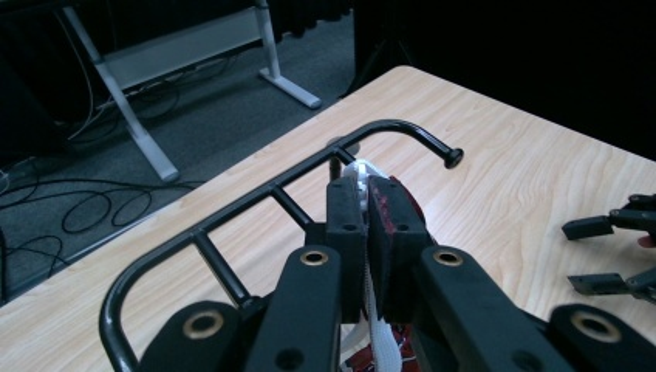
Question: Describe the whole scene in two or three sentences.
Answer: A black gripper reaches over a light wood-grain tabletop, holding a white strap between its jaws near a black tubular metal rack. Part of another black gripper shows at the right edge. Behind the table are a dark carpeted floor with loose cables and the pale metal legs of another table.

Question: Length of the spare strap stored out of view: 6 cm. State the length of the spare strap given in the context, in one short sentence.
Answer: The spare strap is 6 cm long.

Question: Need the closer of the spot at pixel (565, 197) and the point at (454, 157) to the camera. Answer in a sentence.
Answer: The spot at pixel (565, 197) and the point at (454, 157) differ in depth, and the closer of them is the point at (454, 157).

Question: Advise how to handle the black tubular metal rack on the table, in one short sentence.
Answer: Grip one of its tubes firmly and lift it slowly so it doesn't scrape the tabletop.

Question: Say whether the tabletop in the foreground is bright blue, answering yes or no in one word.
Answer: No

